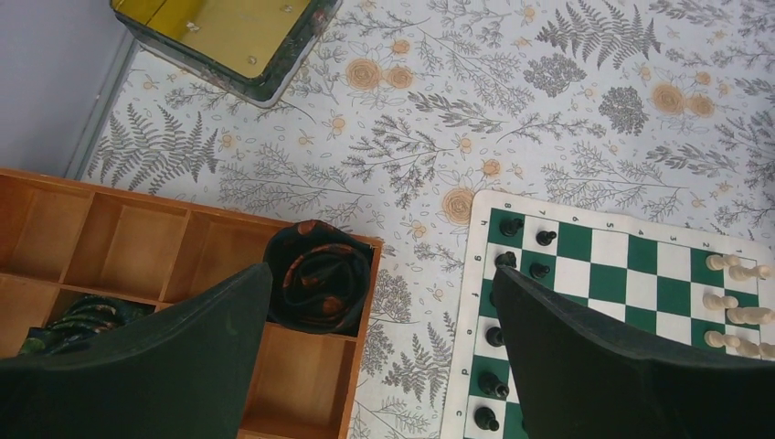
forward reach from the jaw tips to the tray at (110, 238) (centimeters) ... 14.5
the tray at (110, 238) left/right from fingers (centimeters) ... 26.3 left
